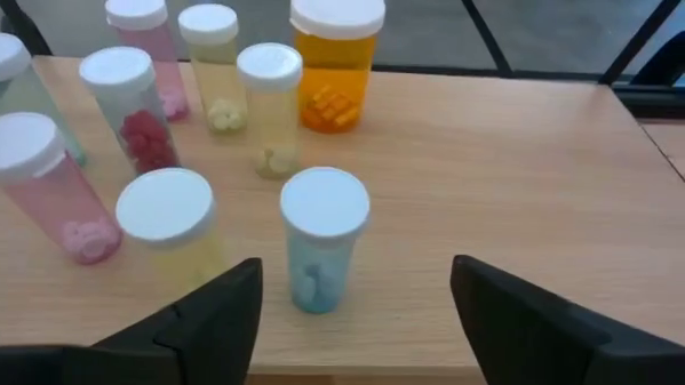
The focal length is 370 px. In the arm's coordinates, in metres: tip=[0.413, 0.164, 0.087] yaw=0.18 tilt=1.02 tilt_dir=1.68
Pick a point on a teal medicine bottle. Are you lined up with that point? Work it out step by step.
Teal medicine bottle: at (323, 240)
Spot straight below the gripper: (335, 331)
Gap right in the image ≈ -0.010 m
Gap up in the image ≈ 0.004 m
Image right, in the arm's axes = (cos(yaw), sin(yaw)) = (cos(0.18), sin(0.18)) = (0.984, 0.179)
Image up, in the arm's axes = (-sin(yaw), cos(yaw)) = (-0.179, 0.984)
Move = gap right * image right + gap up * image up = -0.010 * (0.984, 0.179) + 0.004 * (-0.179, 0.984) = (-0.011, 0.002) m
Goal = tip + move = (0.413, 0.164) + (-0.011, 0.002) = (0.402, 0.166) m
Distance to move = sqrt((-0.011)^2 + 0.002^2) = 0.011 m
Lined up (within 0.02 m)? 0.011 < 0.02, so yes
